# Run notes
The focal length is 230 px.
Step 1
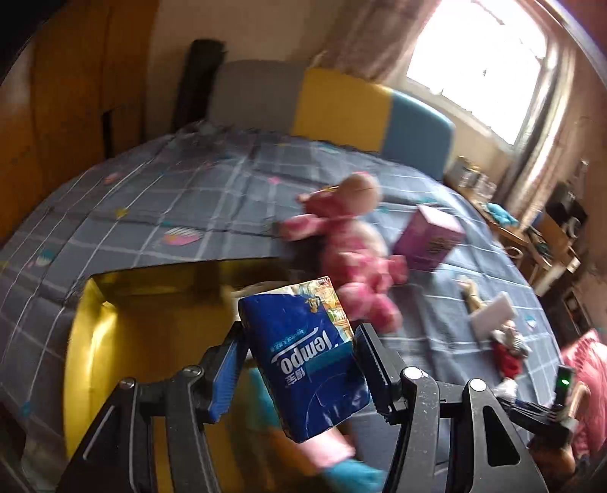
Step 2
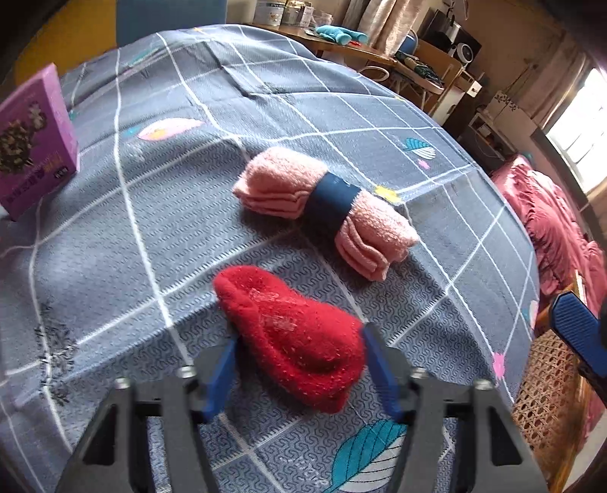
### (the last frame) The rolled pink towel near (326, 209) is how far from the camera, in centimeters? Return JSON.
{"value_cm": 14.1}

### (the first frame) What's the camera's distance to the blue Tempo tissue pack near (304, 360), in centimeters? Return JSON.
{"value_cm": 9.1}

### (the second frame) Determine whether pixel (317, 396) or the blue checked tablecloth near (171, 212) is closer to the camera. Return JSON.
{"value": "pixel (317, 396)"}

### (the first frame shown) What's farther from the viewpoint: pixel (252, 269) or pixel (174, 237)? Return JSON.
{"value": "pixel (174, 237)"}

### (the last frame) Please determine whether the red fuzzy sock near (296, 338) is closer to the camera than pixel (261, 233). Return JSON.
{"value": true}

